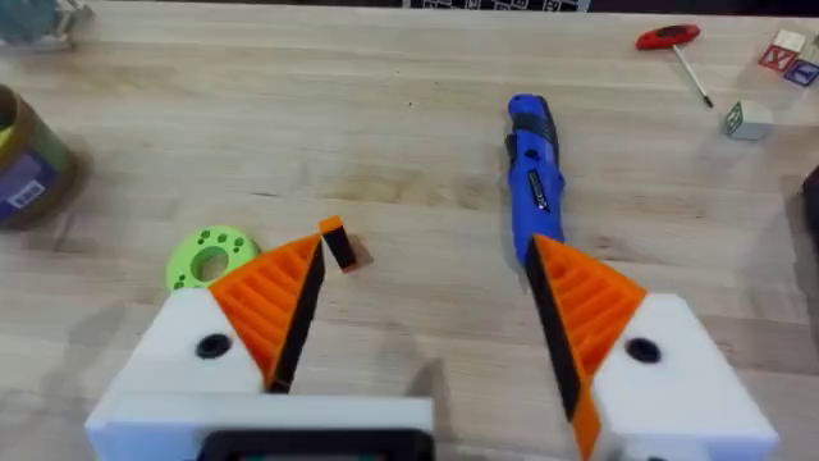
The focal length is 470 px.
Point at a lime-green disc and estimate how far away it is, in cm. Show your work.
Location: (207, 258)
Endpoints: (165, 280), (243, 233)
Size in the image = sqrt((243 - 165)^2 + (280 - 233)^2) = 91 px
Physical size ≈ 8.7 cm
Depth = focal length * physical size / size in the image = 470 * 8.7 / 91 = 44.9 cm
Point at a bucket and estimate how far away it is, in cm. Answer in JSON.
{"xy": [26, 159], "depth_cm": 48.2}
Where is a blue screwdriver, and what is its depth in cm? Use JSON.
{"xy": [536, 173], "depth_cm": 46.4}
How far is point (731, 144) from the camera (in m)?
0.515
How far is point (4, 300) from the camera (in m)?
0.486
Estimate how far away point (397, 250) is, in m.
0.483
